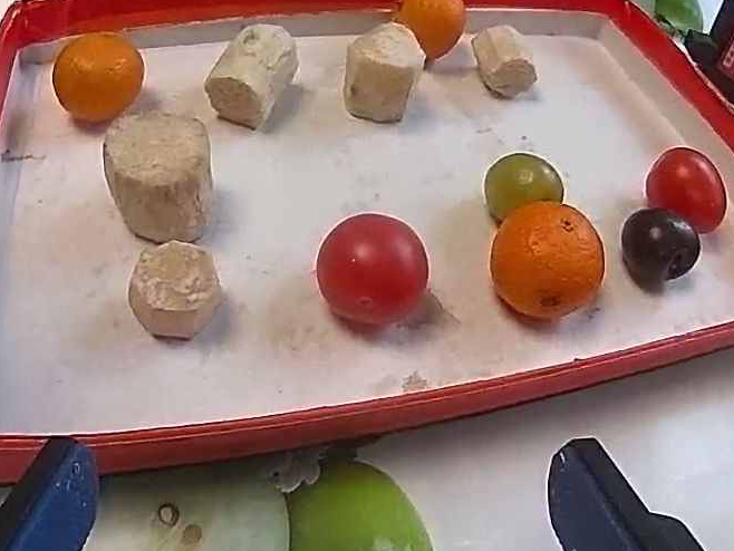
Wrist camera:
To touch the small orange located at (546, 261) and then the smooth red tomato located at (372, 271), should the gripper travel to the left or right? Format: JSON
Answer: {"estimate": "left"}
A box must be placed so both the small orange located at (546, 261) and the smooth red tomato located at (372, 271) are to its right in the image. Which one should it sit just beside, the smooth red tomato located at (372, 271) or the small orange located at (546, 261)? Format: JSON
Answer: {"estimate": "the smooth red tomato"}
